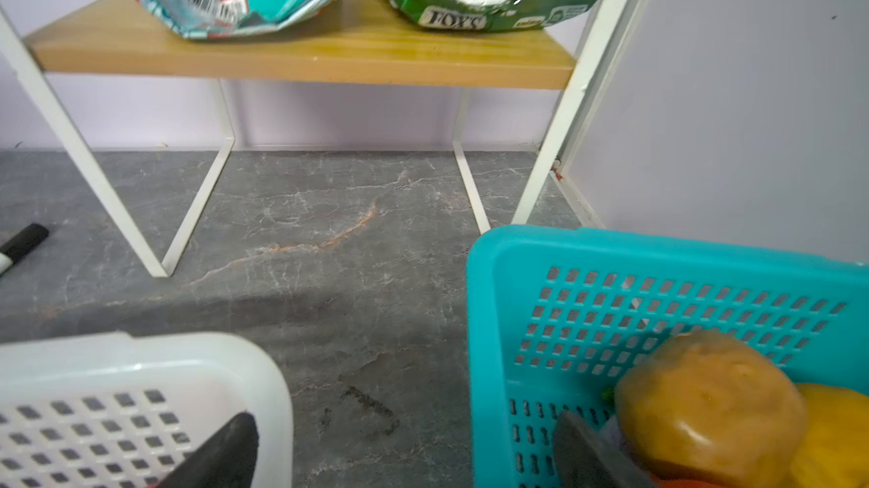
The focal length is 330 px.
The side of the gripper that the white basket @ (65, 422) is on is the left.
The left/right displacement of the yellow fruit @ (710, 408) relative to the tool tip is thirteen centimetres to the right.
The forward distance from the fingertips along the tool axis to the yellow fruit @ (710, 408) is three centimetres.
